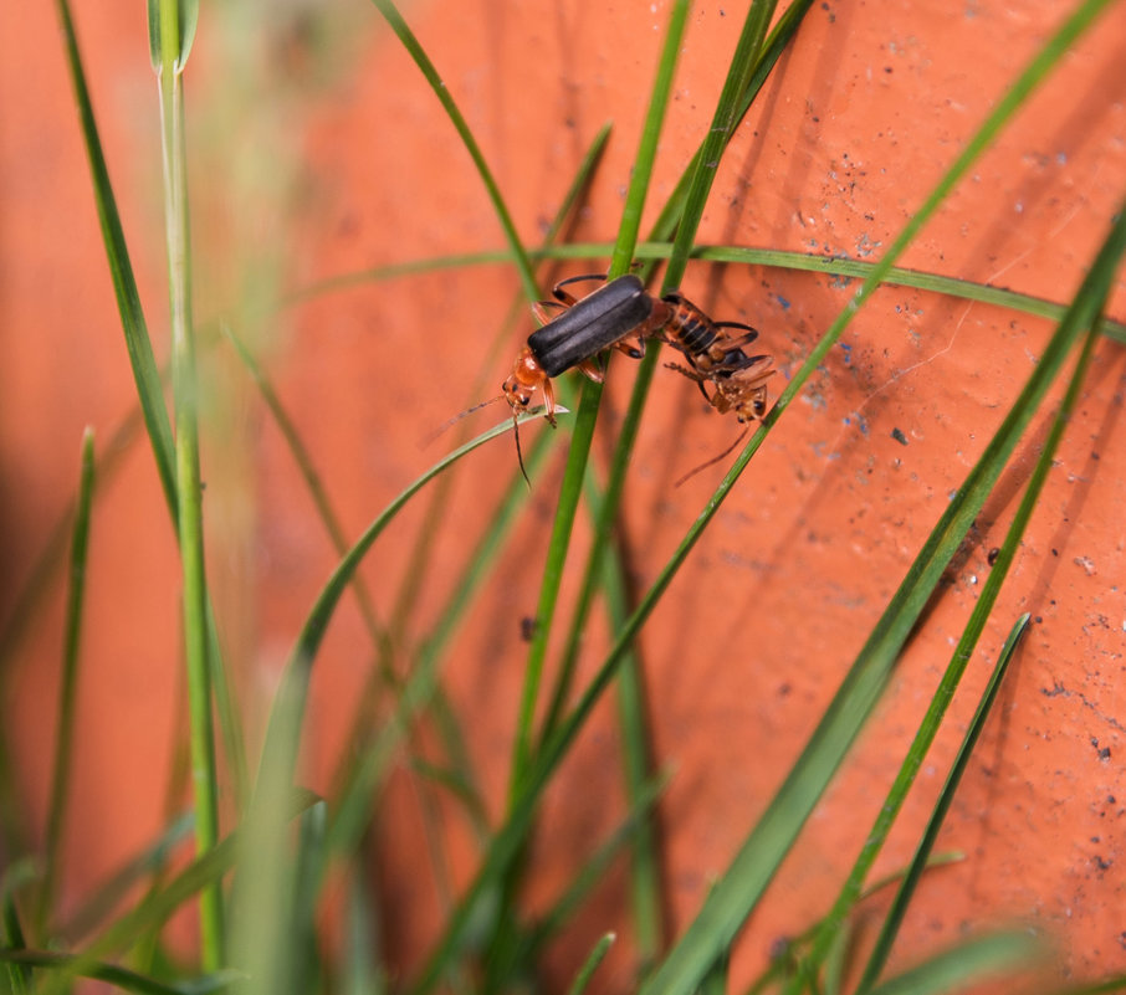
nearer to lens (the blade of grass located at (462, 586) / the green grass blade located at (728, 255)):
green grass blade
